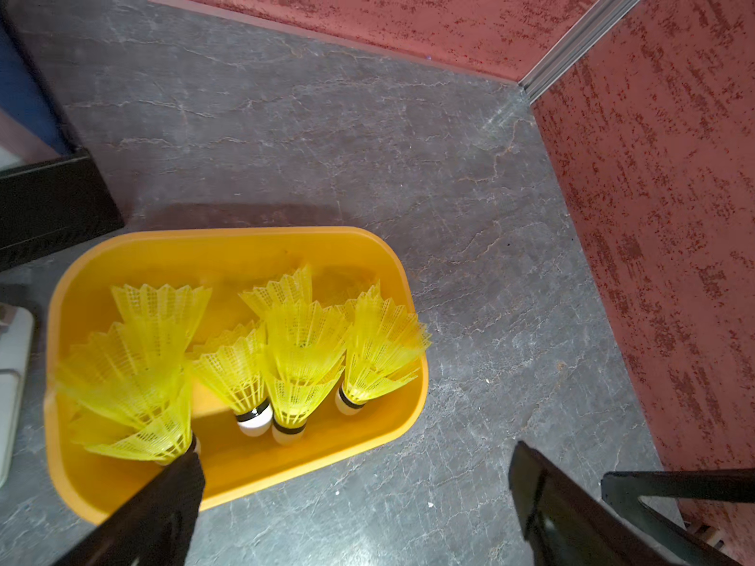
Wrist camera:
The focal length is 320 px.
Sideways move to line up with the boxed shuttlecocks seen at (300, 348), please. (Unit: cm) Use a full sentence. The sideways correction needed to align the end effector with the boxed shuttlecocks seen at (300, 348) is 4.0 cm to the left.
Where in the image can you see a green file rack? No green file rack in view, so I can't say.
